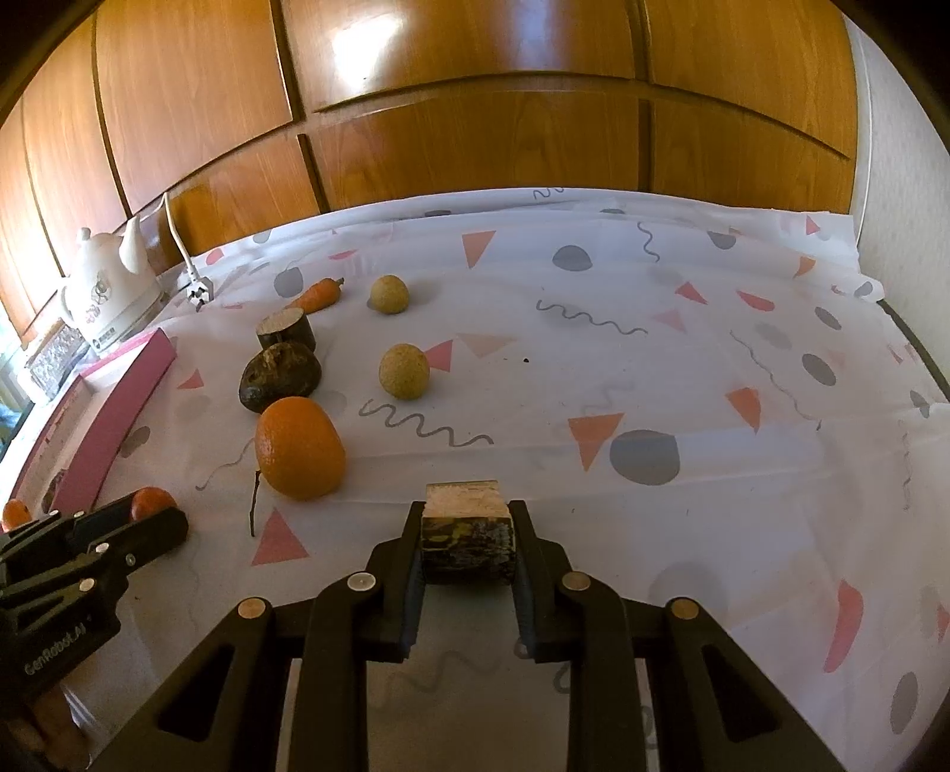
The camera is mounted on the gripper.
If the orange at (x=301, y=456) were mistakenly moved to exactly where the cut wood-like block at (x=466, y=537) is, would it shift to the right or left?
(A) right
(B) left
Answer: (A) right
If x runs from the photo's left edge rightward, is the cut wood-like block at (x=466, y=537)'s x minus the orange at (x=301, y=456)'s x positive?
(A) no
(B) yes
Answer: (B) yes
